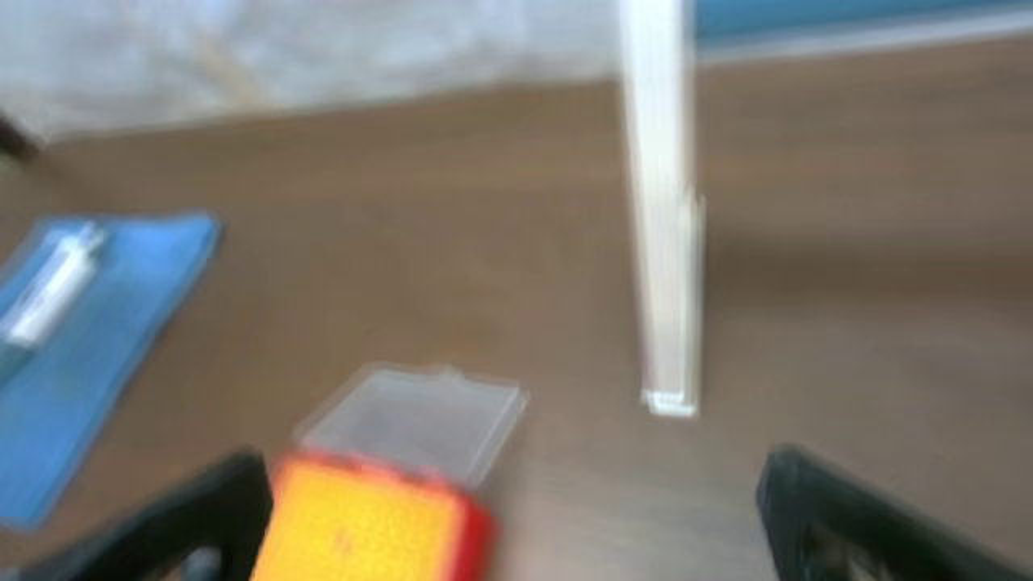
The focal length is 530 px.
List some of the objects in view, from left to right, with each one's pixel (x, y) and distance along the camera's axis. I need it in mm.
1. blue cloth: [55, 407]; 490 mm
2. white marker: [73, 265]; 597 mm
3. red and yellow box: [333, 518]; 290 mm
4. clear plastic container: [451, 425]; 365 mm
5. white plastic strip: [667, 220]; 221 mm

